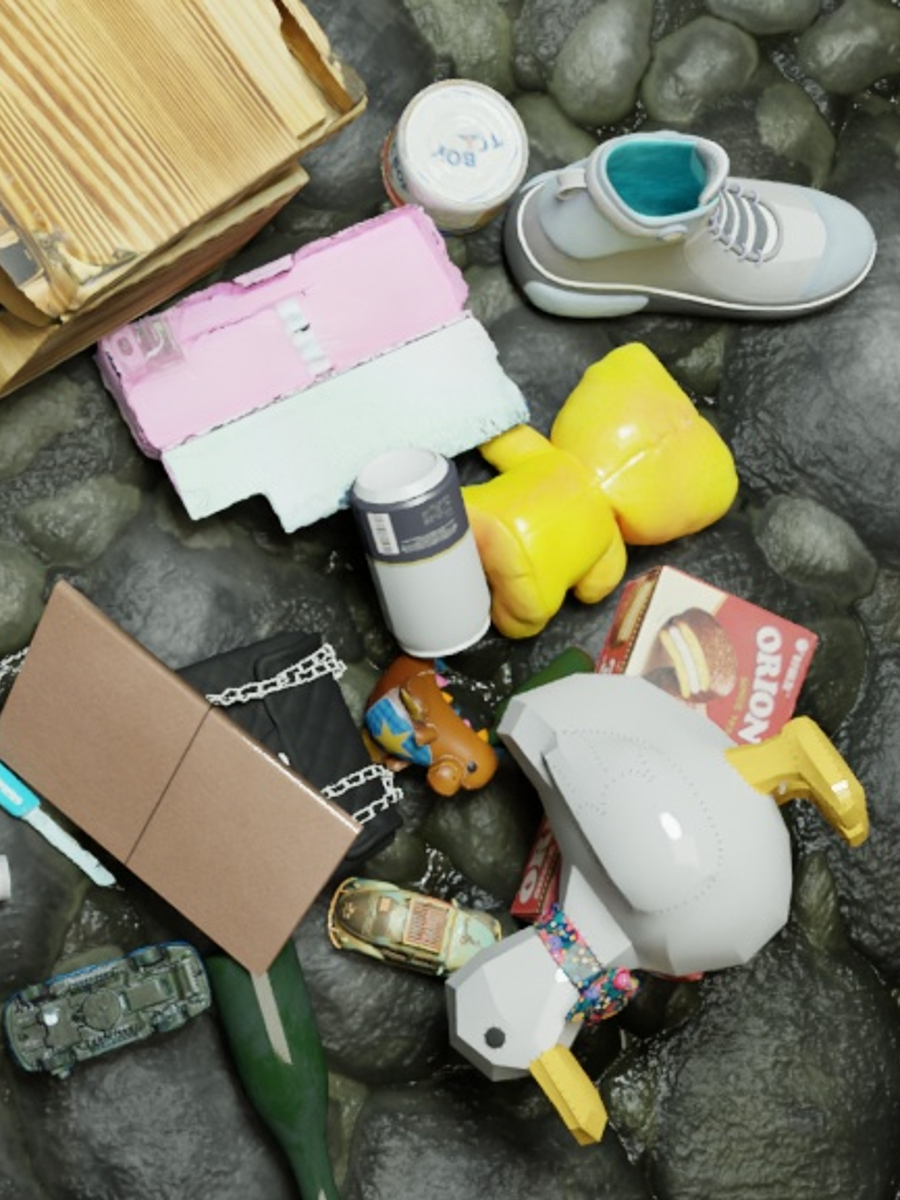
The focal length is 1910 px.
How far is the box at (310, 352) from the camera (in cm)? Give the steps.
Endpoints: (140, 445), (469, 291)
Physical size ≈ 22.1 cm
Size in the image = √((469 - 140)² + (445 - 291)²) = 363 px
Depth = focal length × physical size / size in the image = 1910 × 22.1 / 363 = 116.3 cm
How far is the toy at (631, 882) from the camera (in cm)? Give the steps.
Endpoints: (803, 715), (485, 1075)
Physical size ≈ 27.2 cm
Size in the image = √((803 - 485)² + (1075 - 715)²) = 480 px
Depth = focal length × physical size / size in the image = 1910 × 27.2 / 480 = 108.2 cm
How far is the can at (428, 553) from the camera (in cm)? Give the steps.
Endpoints: (393, 450), (451, 656)
Physical size ≈ 12.7 cm
Size in the image = √((451 - 393)² + (656 - 450)²) = 214 px
Depth = focal length × physical size / size in the image = 1910 × 12.7 / 214 = 113.4 cm
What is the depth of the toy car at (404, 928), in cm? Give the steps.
Endpoints: (331, 898), (494, 943)
Physical size ≈ 10.2 cm
Size in the image = √((494 - 331)² + (943 - 898)²) = 169 px
Depth = focal length × physical size / size in the image = 1910 × 10.2 / 169 = 115.3 cm
